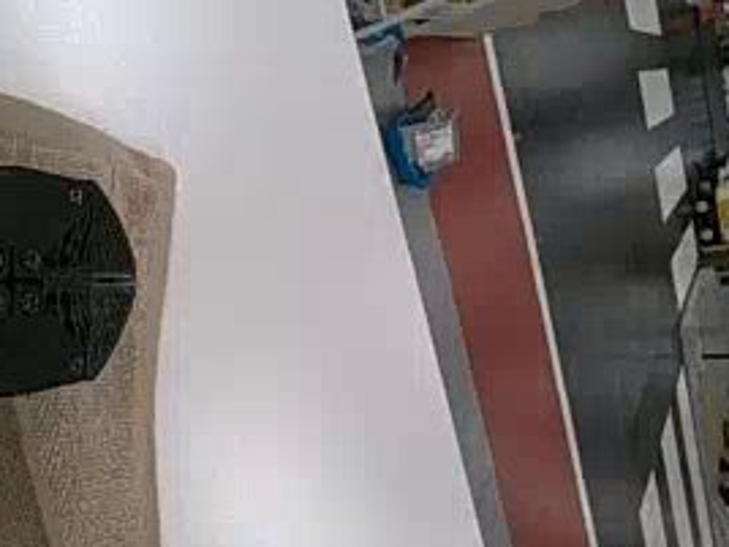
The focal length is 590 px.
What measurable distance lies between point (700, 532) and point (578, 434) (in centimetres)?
331.0

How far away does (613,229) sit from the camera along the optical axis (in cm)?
423.6

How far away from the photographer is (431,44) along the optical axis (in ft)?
7.452

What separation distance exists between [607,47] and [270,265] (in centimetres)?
515.0

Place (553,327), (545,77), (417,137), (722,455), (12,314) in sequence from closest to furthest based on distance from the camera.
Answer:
(12,314)
(417,137)
(553,327)
(545,77)
(722,455)

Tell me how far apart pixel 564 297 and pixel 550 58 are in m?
1.413

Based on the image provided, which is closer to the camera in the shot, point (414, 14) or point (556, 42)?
point (414, 14)

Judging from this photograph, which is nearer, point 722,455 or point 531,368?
point 531,368

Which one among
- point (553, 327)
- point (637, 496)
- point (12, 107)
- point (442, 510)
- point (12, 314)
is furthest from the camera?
point (637, 496)

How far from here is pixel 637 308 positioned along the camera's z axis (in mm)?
4551

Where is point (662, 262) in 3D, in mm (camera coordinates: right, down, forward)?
(2727, -99, 5548)

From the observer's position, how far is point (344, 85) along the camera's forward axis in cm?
36.6

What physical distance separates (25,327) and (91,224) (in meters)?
0.038

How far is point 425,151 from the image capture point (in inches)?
74.63

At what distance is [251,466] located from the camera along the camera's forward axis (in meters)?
0.274

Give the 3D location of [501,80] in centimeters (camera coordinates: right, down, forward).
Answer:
(64.9, -92.0, 284.7)

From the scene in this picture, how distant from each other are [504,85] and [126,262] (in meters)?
2.919

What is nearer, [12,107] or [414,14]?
[12,107]

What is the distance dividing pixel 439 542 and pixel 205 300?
0.251m

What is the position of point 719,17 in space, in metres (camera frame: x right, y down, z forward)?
(6.413, -4.638, 10.999)

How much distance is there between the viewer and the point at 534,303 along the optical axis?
9.318ft

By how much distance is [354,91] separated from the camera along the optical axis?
37.5cm

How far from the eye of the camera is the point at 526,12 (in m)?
2.320
